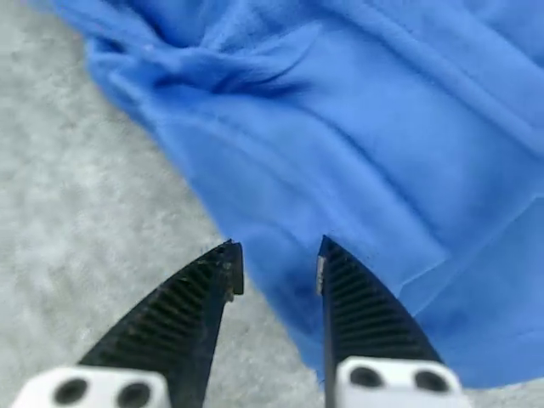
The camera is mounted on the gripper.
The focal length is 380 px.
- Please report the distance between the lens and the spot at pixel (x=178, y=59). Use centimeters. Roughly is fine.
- It's about 11 cm away.
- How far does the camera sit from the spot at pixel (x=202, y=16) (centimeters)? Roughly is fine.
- 11 cm, roughly.
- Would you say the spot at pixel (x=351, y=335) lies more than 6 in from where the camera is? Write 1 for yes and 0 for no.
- 0
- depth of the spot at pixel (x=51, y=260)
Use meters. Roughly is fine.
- It's 0.15 m away.
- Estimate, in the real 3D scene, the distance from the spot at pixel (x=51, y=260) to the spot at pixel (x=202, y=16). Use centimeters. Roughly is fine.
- Roughly 11 cm.
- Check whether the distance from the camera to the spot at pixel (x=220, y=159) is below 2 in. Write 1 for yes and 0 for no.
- 0
